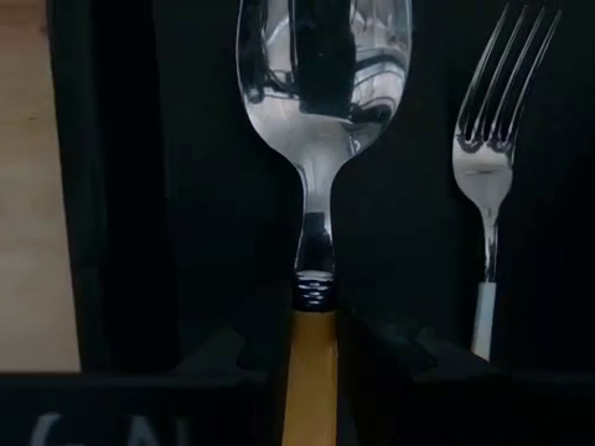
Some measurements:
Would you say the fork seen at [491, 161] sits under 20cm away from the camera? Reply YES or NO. YES.
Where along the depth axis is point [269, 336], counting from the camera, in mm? Around 69mm.
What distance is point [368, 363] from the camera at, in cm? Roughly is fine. Roughly 8cm from the viewpoint.
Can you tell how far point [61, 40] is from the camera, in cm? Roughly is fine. Close to 9cm.
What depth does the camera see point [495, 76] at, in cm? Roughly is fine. Its depth is about 12cm.
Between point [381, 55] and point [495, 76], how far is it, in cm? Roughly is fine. Best guess: 4cm.
